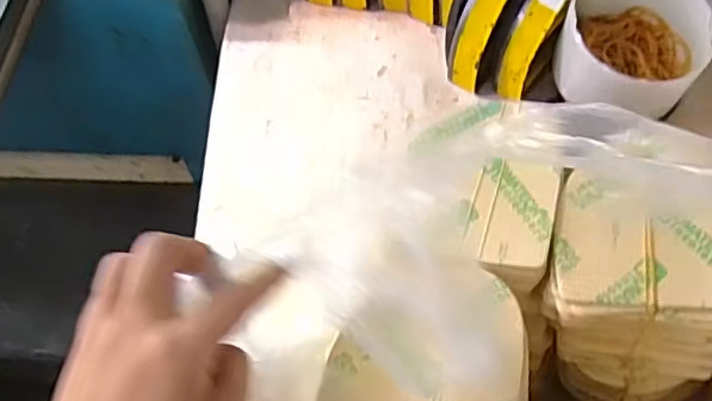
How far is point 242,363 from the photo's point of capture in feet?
1.120

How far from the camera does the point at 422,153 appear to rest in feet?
1.424

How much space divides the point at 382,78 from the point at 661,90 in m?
0.269

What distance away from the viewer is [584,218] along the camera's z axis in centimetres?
41.6

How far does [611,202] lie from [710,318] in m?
0.086

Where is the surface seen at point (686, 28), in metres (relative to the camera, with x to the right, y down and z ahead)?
(0.290, -0.151, 0.585)

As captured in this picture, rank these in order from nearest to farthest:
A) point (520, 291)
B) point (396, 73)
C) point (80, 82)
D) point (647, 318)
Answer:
point (647, 318), point (520, 291), point (396, 73), point (80, 82)

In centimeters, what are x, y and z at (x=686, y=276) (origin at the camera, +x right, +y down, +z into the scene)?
(19.1, 4.4, 39.0)

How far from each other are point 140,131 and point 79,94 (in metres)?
0.120

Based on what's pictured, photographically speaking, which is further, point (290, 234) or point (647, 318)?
point (290, 234)

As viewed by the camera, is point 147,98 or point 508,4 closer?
point 508,4

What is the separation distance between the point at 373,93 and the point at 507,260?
327mm

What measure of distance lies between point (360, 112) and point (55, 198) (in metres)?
0.726

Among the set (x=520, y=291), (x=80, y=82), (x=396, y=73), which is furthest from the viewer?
(x=80, y=82)

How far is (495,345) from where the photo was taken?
0.382 meters

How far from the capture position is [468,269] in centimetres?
40.4

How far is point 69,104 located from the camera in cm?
82.4

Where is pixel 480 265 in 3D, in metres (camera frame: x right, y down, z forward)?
(0.074, 0.038, 0.404)

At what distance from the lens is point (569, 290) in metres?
0.396

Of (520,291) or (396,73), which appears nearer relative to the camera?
(520,291)

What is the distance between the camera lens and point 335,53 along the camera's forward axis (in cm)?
72.0

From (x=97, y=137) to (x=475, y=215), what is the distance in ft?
2.109

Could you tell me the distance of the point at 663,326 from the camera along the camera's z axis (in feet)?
1.291
